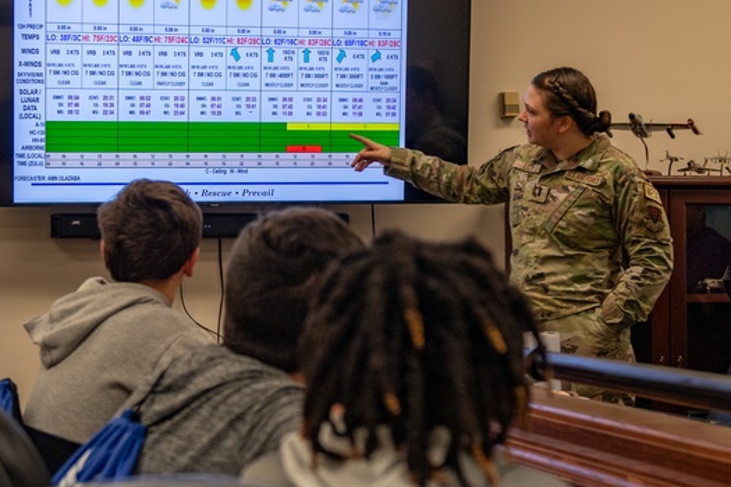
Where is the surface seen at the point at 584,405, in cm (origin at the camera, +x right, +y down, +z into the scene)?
(31, 23, 177)

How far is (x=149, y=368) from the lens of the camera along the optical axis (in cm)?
175

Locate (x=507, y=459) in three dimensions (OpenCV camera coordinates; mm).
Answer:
(113, 173, 997)

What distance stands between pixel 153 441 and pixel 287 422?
0.18 m

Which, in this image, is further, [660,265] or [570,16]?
[570,16]

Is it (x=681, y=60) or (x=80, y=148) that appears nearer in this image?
(x=80, y=148)

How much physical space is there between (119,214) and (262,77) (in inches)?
65.3

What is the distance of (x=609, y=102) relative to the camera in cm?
408

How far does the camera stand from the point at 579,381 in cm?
177

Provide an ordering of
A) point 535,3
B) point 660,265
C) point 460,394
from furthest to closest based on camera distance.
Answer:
point 535,3, point 660,265, point 460,394

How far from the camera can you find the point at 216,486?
2.22 ft

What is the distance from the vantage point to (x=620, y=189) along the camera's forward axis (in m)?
3.30

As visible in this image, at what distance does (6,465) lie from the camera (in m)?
1.06

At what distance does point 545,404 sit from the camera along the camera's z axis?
1791mm

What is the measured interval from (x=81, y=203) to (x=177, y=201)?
5.06ft

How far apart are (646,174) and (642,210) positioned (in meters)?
0.64

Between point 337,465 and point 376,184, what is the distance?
2.90 meters

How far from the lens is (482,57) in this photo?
3944mm

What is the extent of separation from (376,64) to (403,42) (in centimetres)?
11

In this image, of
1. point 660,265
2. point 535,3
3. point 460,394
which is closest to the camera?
point 460,394

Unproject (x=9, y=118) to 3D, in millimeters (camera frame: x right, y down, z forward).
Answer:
(-1007, -353, 3408)

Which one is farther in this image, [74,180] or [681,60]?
[681,60]

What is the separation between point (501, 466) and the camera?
92 cm
